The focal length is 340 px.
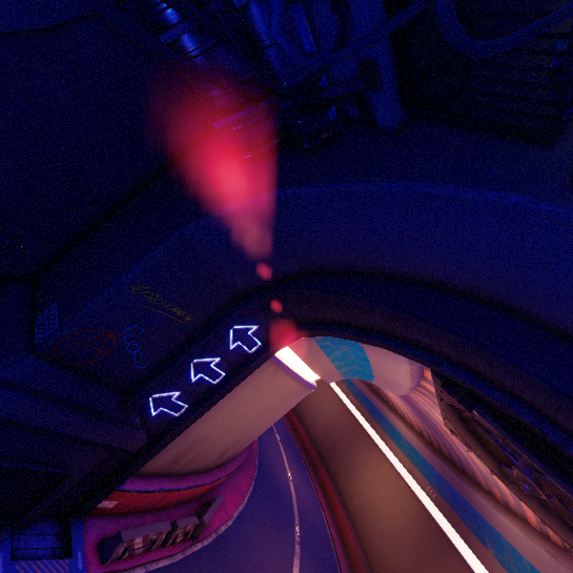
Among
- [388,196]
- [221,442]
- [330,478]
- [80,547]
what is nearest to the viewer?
[388,196]

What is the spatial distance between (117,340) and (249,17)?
6535mm

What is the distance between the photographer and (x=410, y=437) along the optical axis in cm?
3167

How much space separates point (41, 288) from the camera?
791 cm

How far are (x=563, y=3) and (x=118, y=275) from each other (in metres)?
9.03

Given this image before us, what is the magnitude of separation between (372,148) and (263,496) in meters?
24.1

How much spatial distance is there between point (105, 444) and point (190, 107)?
28.1 feet

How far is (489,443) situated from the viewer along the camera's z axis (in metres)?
11.1

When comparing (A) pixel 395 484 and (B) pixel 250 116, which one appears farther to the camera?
(A) pixel 395 484

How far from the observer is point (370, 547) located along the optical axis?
27892 mm

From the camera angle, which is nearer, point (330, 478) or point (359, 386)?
point (330, 478)

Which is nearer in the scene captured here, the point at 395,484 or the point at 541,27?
the point at 541,27

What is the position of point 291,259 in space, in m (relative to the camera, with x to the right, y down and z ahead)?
(0.11, -0.62, 7.68)

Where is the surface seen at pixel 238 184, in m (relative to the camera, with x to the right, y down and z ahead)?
(-0.98, -2.05, 6.76)

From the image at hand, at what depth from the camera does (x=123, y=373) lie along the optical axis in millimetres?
7980

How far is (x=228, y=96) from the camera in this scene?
609 cm

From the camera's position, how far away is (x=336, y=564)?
83.3 ft

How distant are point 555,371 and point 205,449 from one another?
12.4 m

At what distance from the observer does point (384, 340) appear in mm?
8701

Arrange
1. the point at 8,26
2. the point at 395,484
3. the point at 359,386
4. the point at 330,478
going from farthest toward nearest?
the point at 359,386, the point at 330,478, the point at 395,484, the point at 8,26

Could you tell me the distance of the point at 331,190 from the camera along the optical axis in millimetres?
5646

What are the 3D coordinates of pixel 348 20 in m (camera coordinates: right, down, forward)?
(0.85, -3.69, 4.77)

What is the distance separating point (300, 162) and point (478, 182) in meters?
3.05
